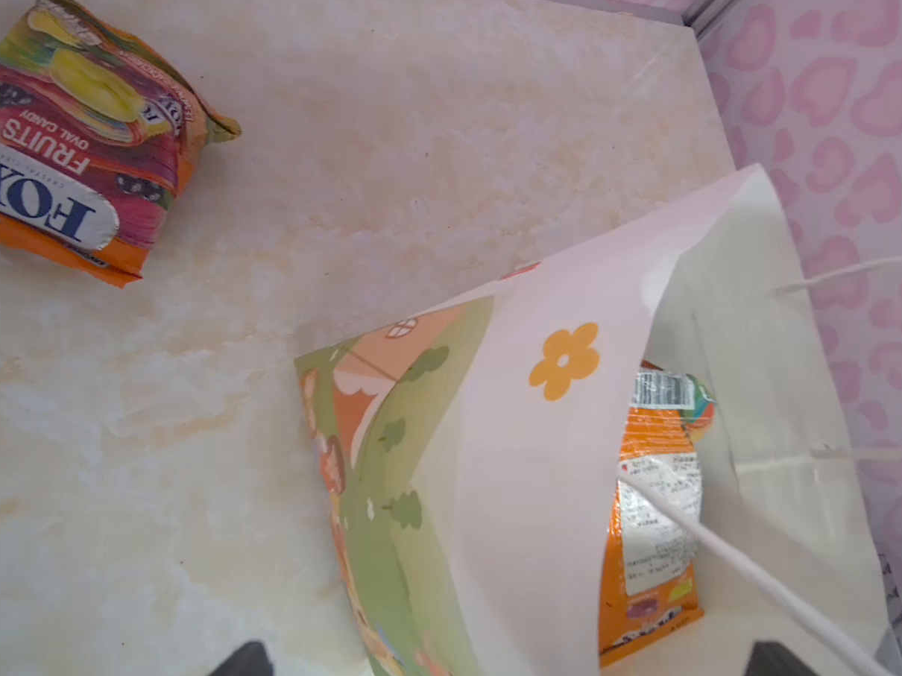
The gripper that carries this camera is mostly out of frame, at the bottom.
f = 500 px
### How far from the tips of my gripper is the orange snack packet near 56,156? Use mm.
347 millimetres

